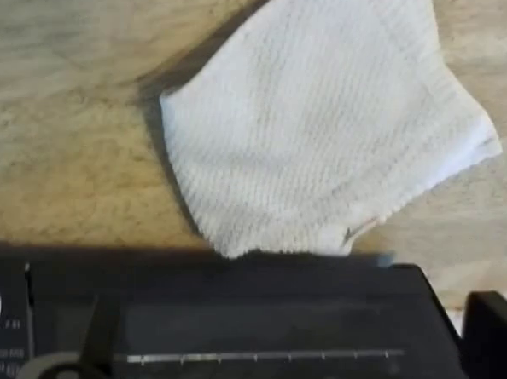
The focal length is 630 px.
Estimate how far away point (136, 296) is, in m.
0.388
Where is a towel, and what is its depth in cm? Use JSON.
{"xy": [311, 124], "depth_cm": 37.2}
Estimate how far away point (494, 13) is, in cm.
35.4
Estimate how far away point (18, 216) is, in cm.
37.6
